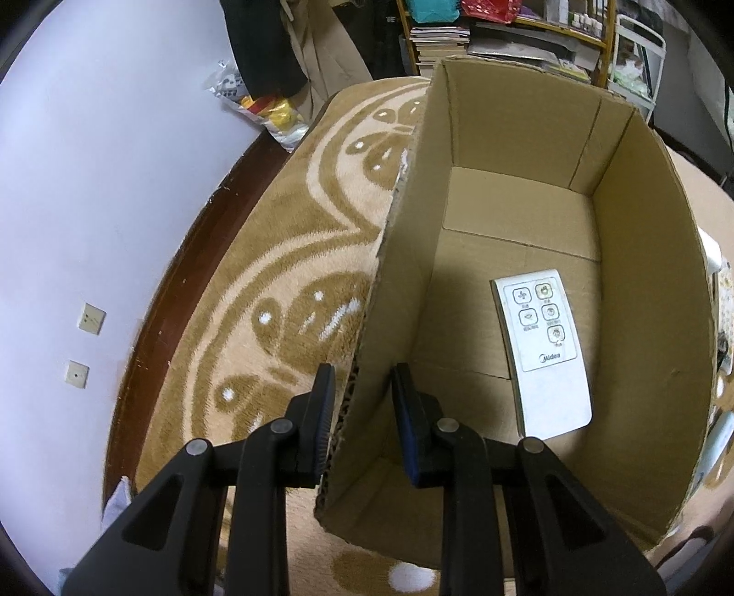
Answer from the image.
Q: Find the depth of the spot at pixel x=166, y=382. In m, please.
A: 0.238
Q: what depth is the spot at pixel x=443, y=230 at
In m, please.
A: 0.201
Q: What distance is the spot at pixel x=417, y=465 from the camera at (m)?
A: 0.064
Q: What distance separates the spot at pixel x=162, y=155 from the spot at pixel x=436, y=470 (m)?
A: 1.032
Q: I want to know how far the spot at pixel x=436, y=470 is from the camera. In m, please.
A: 0.062
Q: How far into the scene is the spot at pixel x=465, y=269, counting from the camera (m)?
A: 0.187
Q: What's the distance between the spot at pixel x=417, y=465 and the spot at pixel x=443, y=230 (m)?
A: 0.173
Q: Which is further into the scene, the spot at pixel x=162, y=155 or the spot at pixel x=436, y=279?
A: spot at pixel x=162, y=155
